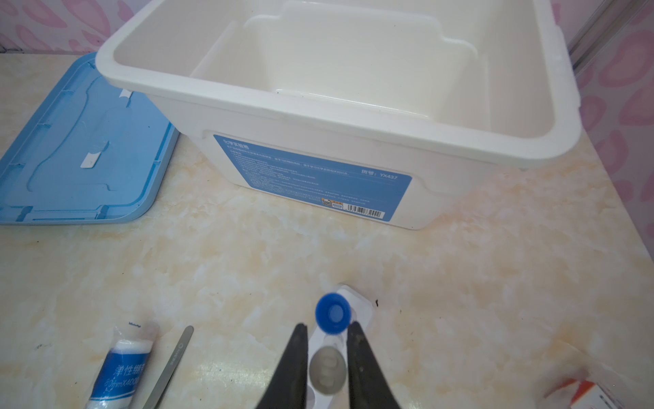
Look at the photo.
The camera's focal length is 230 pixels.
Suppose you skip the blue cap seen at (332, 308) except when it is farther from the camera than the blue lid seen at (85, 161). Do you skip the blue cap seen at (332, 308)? yes
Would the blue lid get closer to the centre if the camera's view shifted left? yes
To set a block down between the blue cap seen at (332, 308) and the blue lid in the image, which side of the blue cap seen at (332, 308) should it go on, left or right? left
